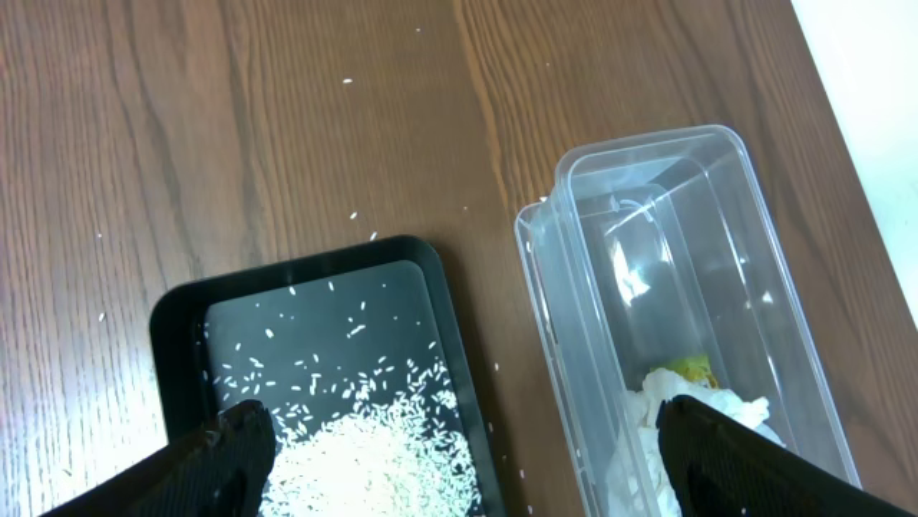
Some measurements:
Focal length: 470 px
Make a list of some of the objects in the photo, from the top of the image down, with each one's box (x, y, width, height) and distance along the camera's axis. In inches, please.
clear plastic container: [516, 126, 343, 390], 15.2 in
black tray: [151, 237, 355, 280], 13.1 in

